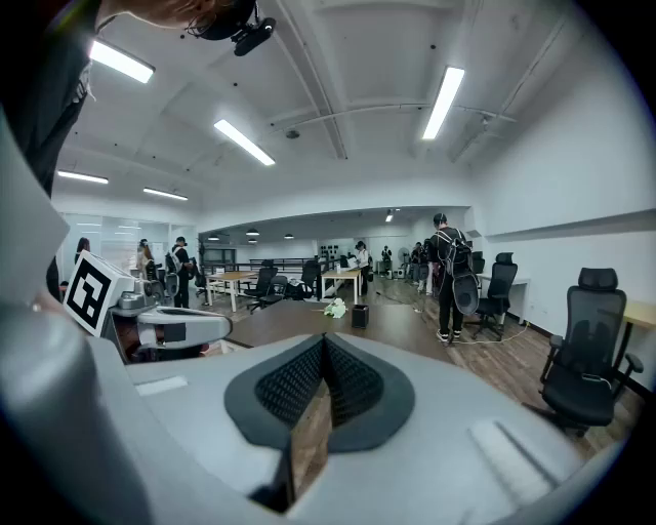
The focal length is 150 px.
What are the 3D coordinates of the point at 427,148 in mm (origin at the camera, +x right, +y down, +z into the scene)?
(2048, -2203, 2395)

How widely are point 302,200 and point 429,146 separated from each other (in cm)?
291.9

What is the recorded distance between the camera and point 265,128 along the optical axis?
7.343 feet

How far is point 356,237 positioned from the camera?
5108 millimetres

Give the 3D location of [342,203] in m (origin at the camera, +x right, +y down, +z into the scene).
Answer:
(0.356, -1.136, 3.125)

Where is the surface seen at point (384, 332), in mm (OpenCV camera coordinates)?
(322, 408, 769)

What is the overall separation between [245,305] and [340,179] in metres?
3.495

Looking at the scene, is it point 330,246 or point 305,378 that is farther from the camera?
point 330,246

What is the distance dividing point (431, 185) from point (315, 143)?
2.489 meters

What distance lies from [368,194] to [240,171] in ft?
11.069

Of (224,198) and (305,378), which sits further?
(224,198)

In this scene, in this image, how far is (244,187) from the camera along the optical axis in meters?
3.719

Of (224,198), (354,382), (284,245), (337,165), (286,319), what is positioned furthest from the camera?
(284,245)

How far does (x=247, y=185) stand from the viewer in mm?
3685

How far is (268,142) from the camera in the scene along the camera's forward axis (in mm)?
2536

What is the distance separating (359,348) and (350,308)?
1.170 meters

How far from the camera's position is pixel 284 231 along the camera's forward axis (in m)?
5.001

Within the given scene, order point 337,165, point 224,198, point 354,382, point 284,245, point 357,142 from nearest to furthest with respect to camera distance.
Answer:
point 354,382
point 357,142
point 337,165
point 224,198
point 284,245

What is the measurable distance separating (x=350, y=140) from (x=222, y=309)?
433.0 cm

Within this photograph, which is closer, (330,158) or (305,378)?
(305,378)

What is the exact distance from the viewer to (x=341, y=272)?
136.99 inches

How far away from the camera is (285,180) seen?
3.408 m

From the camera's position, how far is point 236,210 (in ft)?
12.643
